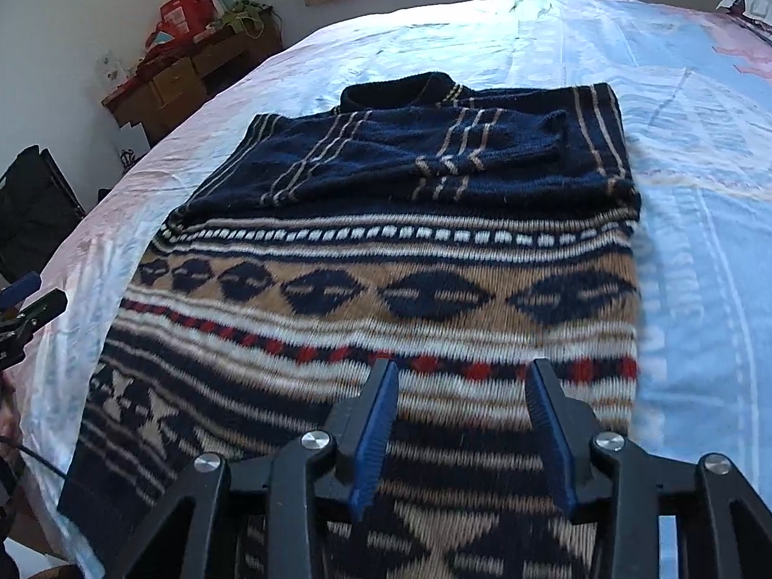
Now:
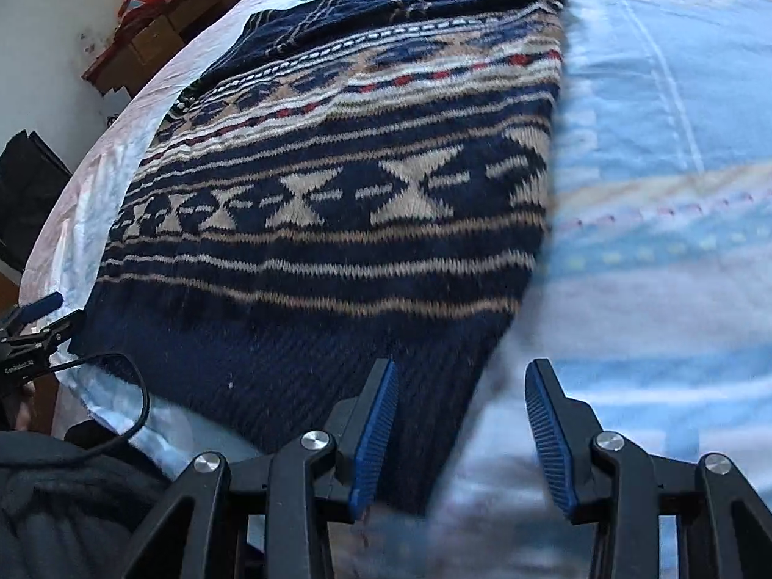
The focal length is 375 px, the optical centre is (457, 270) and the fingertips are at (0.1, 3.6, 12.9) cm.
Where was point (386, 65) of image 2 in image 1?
[404, 318]
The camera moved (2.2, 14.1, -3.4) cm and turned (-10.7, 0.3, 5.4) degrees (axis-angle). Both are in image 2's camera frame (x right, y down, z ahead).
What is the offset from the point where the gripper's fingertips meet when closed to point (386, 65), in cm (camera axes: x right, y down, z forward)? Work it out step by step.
In image 1: (404, 318)
Lens distortion: too large to triangulate
Depth by eye ≈ 24.0 cm
Right of the camera ≈ -5.2 cm
Down from the camera ≈ -14.9 cm
Offset = (right, down, depth) − fingertips = (-5.2, -14.9, 24.0) − (0.1, 3.6, 12.9) = (-5.3, -18.5, 11.1) cm
Between the fingers? no
